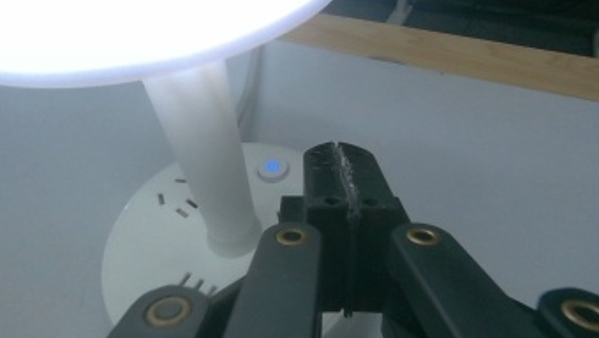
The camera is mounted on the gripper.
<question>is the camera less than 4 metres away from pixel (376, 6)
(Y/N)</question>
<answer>Y</answer>
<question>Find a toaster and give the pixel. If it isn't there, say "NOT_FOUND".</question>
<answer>NOT_FOUND</answer>
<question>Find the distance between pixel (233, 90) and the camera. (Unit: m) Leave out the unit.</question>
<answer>0.285</answer>
